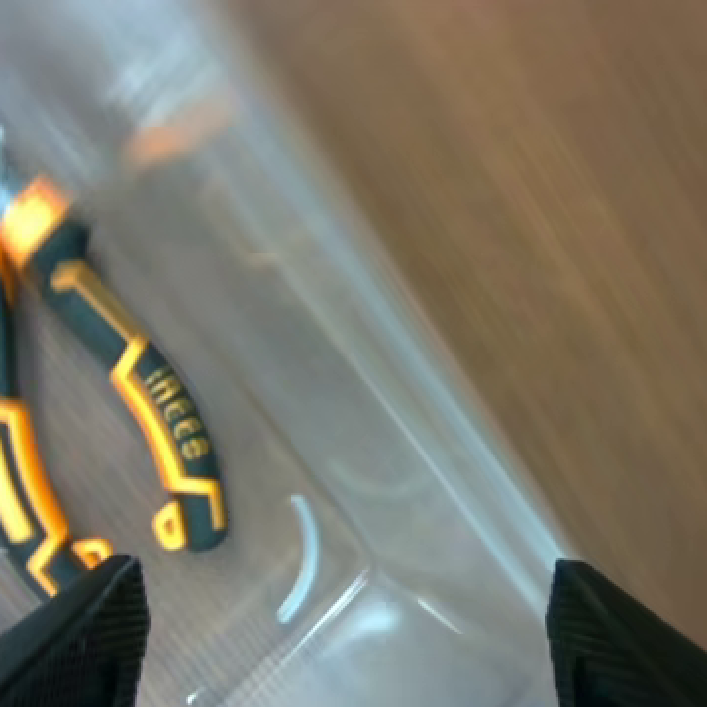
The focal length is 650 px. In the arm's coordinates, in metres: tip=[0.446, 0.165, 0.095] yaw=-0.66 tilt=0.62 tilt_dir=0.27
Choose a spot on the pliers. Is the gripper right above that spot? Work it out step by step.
Pliers: pixel (2, 462)
Where the gripper would land: (227, 500)
Gap right in the image ≈ -0.054 m
Gap up in the image ≈ 0.011 m
Image right, in the arm's axes = (cos(yaw), sin(yaw)) = (cos(-0.66), sin(-0.66)) = (0.790, -0.613)
Image up, in the arm's axes = (-sin(yaw), cos(yaw)) = (0.613, 0.790)
Move = gap right · image right + gap up · image up = -0.054 · (0.790, -0.613) + 0.011 · (0.613, 0.790) = (-0.036, 0.042) m
New position = tip + move = (0.446, 0.165) + (-0.036, 0.042) = (0.410, 0.207) m
Length of the move = √((-0.036)² + 0.042²) = 0.055 m
Lined up (within 0.02 m)? 0.055 ≥ 0.02, so no
